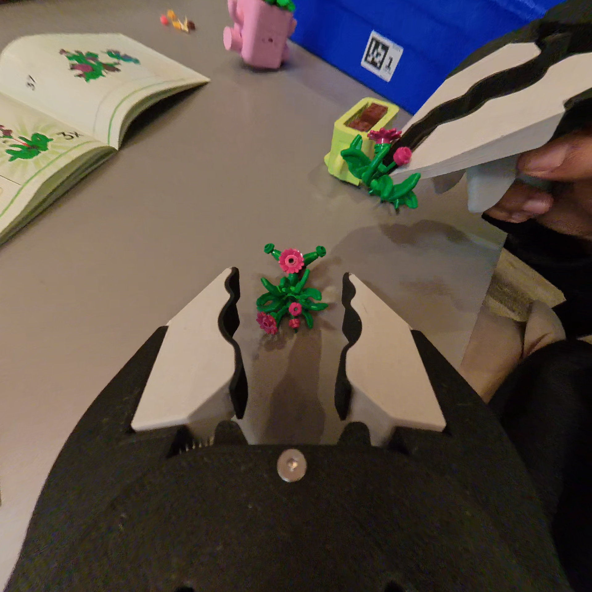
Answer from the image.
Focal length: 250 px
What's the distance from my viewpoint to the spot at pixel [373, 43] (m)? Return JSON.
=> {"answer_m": 0.271}
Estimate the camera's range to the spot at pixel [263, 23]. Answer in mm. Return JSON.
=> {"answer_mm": 236}
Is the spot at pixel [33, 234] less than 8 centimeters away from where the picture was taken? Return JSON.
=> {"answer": false}
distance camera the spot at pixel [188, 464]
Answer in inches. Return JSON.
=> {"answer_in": 2.0}
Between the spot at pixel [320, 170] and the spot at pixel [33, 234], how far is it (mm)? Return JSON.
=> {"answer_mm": 220}
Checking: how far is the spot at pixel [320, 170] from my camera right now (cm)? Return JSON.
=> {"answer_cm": 23.4}
